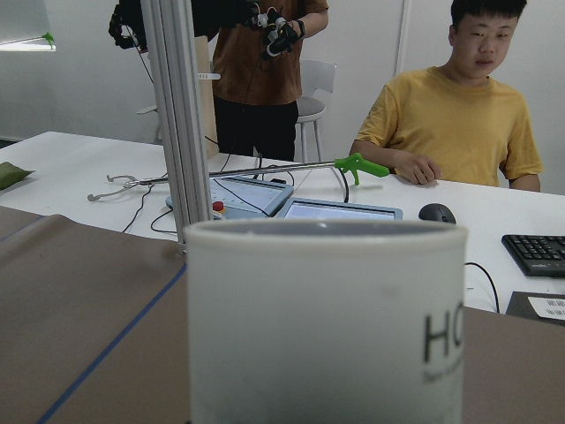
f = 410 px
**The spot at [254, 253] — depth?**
~113 mm.

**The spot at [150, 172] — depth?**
~1337 mm.

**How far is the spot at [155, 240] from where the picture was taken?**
~785 mm.

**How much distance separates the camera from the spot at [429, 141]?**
~1335 mm.

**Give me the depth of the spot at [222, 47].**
~1669 mm.

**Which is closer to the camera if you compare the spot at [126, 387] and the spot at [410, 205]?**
The spot at [126, 387].

